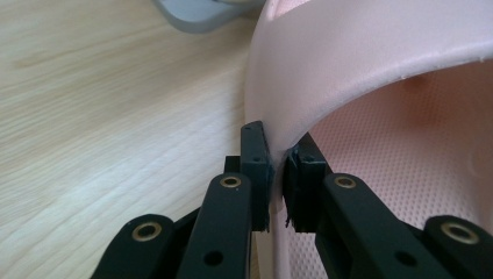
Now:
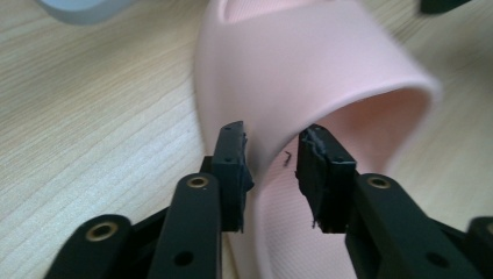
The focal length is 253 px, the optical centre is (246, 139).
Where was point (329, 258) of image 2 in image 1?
hidden
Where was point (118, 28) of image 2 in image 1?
[219, 38]
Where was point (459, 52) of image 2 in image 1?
out of view
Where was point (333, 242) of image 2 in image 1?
hidden
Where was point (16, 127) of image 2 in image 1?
[138, 110]
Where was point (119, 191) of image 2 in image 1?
[210, 174]
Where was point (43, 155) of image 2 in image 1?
[155, 135]
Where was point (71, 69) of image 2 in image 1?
[181, 68]
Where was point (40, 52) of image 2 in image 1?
[159, 52]
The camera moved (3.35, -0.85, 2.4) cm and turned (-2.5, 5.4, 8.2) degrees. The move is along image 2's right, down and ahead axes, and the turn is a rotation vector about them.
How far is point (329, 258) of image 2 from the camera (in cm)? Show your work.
In image 1: hidden, so can't triangulate
Depth ≈ 14.1 cm
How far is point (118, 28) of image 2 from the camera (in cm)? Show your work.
In image 1: (219, 38)
Lens distortion: small
Without the rotation = (219, 38) rotated by (2.5, -5.4, -8.2) degrees = (178, 30)
Parallax in x = 178 - 118 = 60 px
Pixels from centre = 178 - 246 = -68 px
Depth = (focal length · move right - pixels from centre · move ahead) / parallax = (253 · 3.35 - (-68) · 2.4) / 60 = (847.55 - (-163.2)) / 60 = 1010.75 / 60 = 16.8 cm
